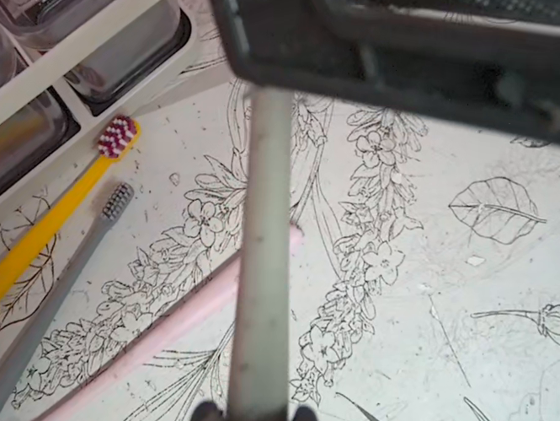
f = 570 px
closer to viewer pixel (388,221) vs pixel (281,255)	pixel (281,255)
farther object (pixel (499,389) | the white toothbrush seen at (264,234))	pixel (499,389)
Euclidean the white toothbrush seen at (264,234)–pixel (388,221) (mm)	227
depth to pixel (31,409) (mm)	293
